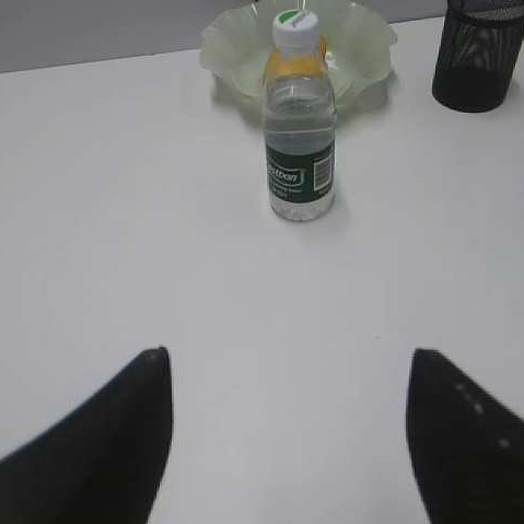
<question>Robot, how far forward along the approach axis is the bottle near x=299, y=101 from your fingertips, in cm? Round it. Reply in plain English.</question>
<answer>The gripper's remaining advance to be level with the bottle near x=299, y=101 is 30 cm.</answer>
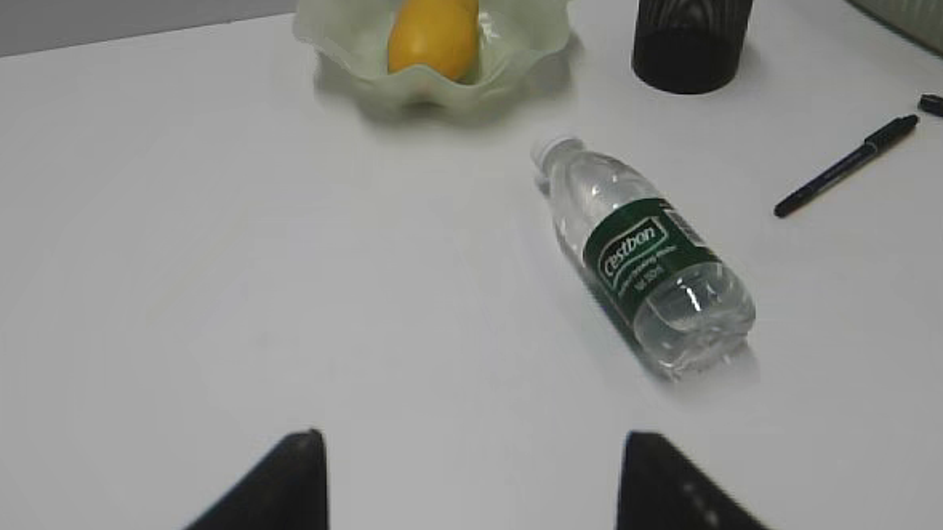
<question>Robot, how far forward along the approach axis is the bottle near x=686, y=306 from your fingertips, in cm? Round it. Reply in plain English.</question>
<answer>The gripper's remaining advance to be level with the bottle near x=686, y=306 is 26 cm.</answer>
